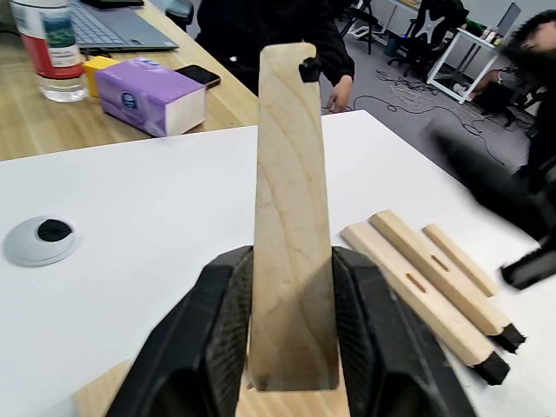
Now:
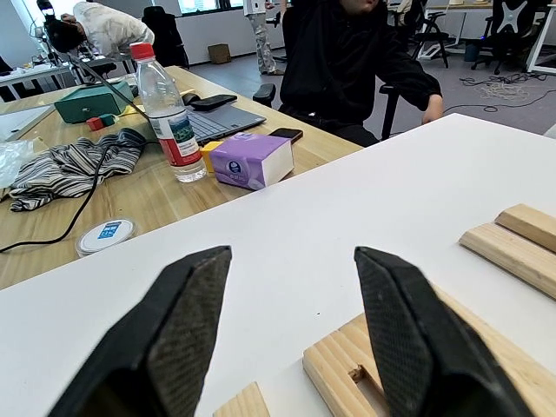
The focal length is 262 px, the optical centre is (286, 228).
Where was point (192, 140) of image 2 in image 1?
[72, 48]
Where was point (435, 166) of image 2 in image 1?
[336, 157]
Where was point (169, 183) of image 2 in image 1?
[30, 97]
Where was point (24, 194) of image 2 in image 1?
out of view
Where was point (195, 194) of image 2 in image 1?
[67, 120]
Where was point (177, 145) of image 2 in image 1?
[49, 50]
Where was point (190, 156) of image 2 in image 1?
[67, 69]
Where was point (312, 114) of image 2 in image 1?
[233, 58]
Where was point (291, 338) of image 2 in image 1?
hidden
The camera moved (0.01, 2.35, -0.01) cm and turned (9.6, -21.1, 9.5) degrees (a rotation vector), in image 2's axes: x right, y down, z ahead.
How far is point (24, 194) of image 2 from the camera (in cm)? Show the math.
Same point in image 1: out of view, so can't triangulate
Estimated depth ≈ 51.7 cm
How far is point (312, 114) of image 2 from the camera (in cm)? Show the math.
Same point in image 1: (233, 58)
Lens distortion: small
Corrected for the turn = (233, 58) rotated by (-9.6, 21.1, -9.5) degrees = (309, 120)
Shift in y = 120 - 114 = 6 px, too small to triangulate
Estimated depth ≈ 110.5 cm
